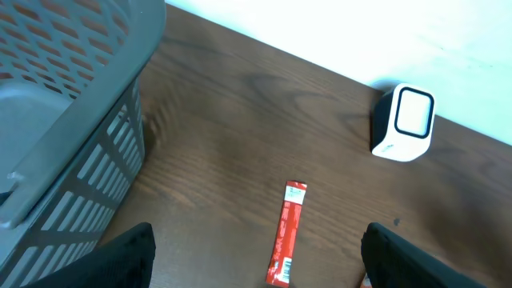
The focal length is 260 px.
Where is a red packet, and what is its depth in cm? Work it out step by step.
Pixel: (287, 233)
Opposite edges: (276, 231), (296, 235)
Apparent span = sqrt((296 - 276)^2 + (235 - 231)^2) = 20 px
Actual span ≈ 3.2 cm
Depth = focal length * actual span / apparent span = 260 * 3.2 / 20 = 41.6 cm
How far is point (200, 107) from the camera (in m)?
0.449
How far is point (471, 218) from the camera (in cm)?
49.9
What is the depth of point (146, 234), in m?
0.089
